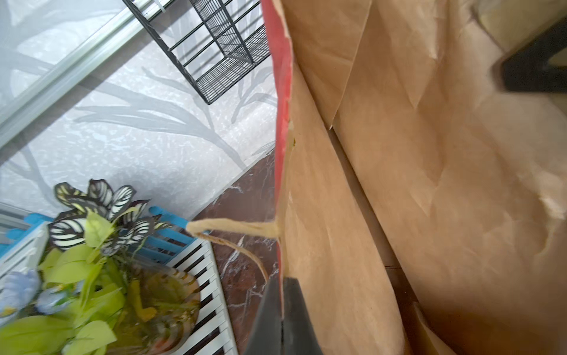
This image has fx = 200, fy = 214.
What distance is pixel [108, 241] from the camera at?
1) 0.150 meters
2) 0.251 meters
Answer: 2
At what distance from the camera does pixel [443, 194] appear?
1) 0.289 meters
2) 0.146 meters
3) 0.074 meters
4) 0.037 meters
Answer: 2
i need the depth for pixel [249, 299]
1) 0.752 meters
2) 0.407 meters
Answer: 2
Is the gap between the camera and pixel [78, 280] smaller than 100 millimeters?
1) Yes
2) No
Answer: 2
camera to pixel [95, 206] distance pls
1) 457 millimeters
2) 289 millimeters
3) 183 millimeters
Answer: 2
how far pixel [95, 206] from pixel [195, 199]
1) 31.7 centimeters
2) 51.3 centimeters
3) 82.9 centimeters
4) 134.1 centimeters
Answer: 1
